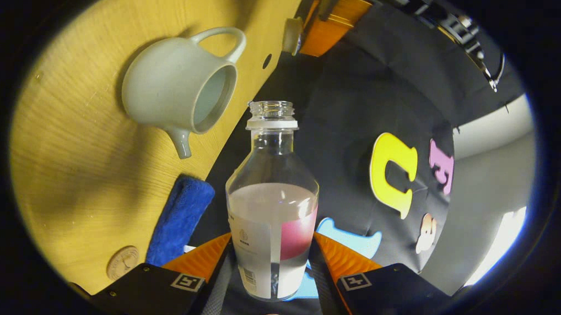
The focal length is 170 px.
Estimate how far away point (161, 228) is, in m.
0.242
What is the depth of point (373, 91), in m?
0.537
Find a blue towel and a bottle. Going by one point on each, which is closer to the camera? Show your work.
Blue towel: at (193, 191), depth ≈ 30.1 cm
Bottle: at (271, 185), depth ≈ 9.1 cm
Comparison: 9.1 < 30.1
Closer to the camera: bottle
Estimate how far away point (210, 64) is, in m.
0.078
